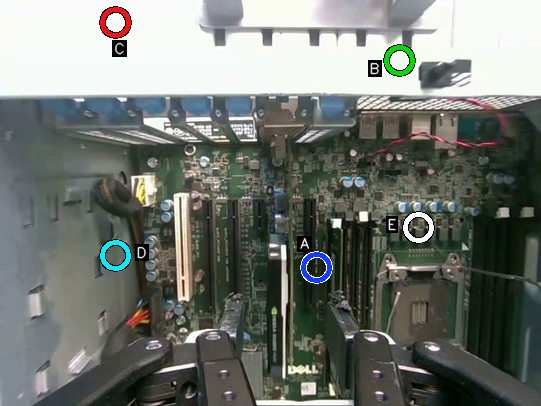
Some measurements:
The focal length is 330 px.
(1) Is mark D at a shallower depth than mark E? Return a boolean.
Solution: true
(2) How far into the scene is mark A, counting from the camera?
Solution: 277 millimetres
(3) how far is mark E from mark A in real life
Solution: 91 millimetres
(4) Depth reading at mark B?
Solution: 117 millimetres
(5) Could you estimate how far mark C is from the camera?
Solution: 268 millimetres
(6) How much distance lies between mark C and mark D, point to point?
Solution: 189 millimetres
